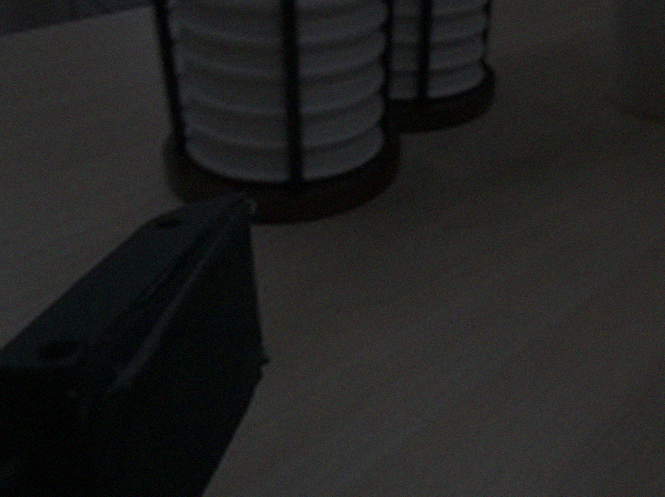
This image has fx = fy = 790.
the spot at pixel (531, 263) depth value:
31 cm.
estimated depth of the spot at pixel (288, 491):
23 cm.
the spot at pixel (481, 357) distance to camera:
27 cm.
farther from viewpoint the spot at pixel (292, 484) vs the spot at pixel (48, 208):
The spot at pixel (48, 208).
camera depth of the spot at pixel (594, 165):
37 cm.
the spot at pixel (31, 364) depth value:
7 cm.
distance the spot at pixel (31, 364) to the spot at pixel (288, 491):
17 cm.
